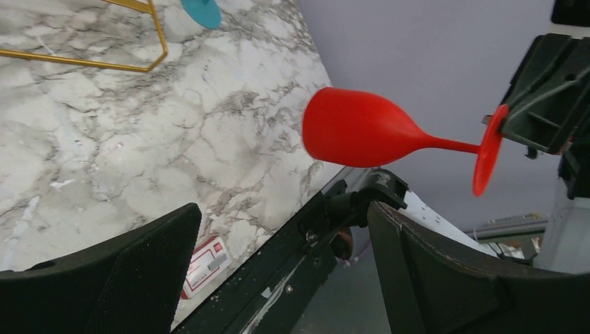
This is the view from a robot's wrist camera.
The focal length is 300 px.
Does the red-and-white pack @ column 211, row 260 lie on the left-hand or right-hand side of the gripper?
Hmm, left.
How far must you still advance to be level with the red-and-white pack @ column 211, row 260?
6.2 centimetres ahead.
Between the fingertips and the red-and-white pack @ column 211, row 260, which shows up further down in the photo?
The red-and-white pack @ column 211, row 260 is further down in the photo.
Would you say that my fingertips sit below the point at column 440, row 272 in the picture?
No.
